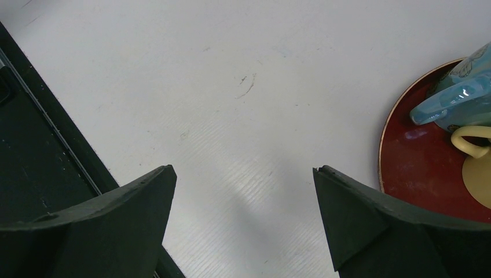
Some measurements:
If I poke the mug at [476, 168] on its right side, will it slide toward the centre of the photo?
yes

Quick one, camera's view: which side of the cream handle at [473, 130] is farther from the gripper, right or left?
right

Sorting detections by x descending, would the mug at [476, 168] come after or before an object sitting exactly at the image centre?
before

